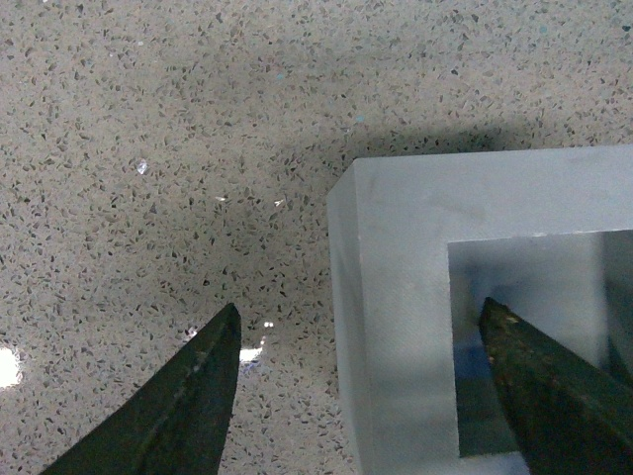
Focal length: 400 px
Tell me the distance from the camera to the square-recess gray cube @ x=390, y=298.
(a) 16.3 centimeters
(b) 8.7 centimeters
(b)
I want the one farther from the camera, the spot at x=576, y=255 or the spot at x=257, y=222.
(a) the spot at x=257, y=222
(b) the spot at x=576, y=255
(a)
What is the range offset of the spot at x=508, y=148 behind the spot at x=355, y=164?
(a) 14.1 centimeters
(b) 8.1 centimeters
(b)
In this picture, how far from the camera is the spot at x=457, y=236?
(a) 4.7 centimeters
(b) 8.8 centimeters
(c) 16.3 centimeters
(b)
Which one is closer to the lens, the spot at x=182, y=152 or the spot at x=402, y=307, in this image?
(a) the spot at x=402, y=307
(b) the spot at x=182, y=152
(a)
